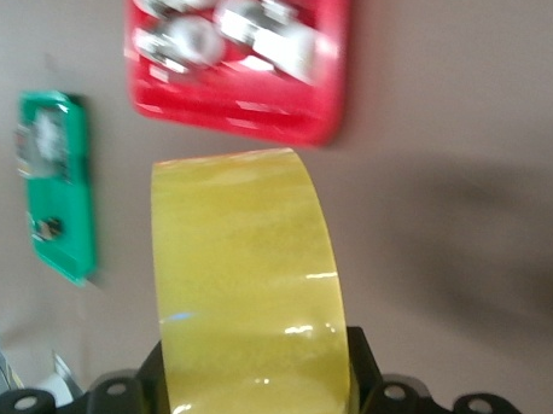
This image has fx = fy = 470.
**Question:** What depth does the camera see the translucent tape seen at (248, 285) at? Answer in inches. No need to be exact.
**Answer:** 5 in

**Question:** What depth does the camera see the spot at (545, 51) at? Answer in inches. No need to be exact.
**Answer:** 10 in

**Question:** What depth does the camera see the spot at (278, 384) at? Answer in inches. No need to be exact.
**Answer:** 5 in

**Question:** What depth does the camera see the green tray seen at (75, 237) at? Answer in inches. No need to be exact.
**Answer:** 32 in

